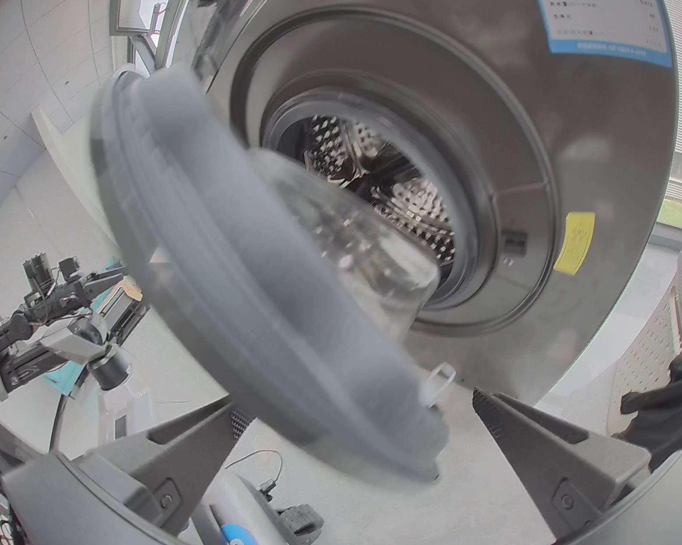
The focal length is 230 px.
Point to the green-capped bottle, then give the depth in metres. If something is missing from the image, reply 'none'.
none
